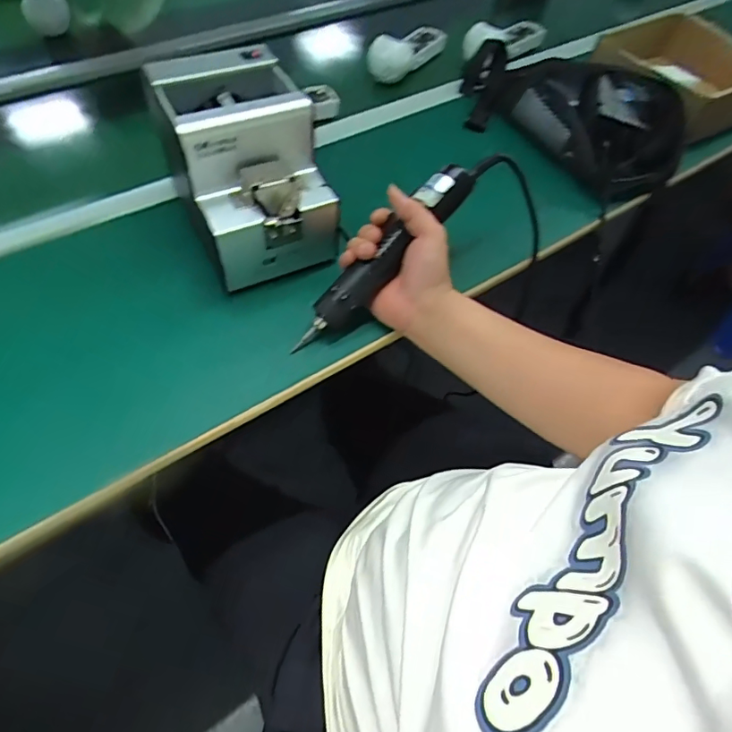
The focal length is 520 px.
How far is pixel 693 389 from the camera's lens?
0.426 metres

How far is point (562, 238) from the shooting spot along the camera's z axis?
59.5cm

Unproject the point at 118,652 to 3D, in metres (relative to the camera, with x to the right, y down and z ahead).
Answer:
(-0.478, 0.554, 1.001)

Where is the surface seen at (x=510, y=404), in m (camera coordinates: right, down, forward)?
(0.140, 0.037, 0.500)

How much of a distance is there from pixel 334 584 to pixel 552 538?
0.838ft

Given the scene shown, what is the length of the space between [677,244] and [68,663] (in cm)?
154.4

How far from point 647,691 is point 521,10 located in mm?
1479

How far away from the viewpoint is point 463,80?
75.1 cm

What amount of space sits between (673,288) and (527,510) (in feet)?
3.924

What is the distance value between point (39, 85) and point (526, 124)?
2.312 ft

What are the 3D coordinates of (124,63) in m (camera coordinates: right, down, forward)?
(-0.350, -0.438, 0.752)

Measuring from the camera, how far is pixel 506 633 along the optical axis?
28.0cm

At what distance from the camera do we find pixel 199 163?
0.456 meters

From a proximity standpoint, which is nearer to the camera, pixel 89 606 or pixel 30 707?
pixel 30 707

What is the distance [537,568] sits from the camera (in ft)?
1.025

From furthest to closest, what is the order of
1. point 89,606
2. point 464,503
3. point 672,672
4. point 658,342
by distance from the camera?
point 658,342, point 89,606, point 464,503, point 672,672

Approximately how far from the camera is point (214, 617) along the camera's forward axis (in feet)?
2.063

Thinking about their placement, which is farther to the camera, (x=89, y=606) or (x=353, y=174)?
(x=89, y=606)

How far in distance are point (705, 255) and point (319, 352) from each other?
3.837 ft

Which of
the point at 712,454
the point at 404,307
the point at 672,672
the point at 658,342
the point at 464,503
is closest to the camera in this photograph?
the point at 672,672

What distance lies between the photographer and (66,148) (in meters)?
0.857

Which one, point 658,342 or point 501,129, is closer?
point 501,129

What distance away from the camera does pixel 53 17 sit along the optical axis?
83.0 cm
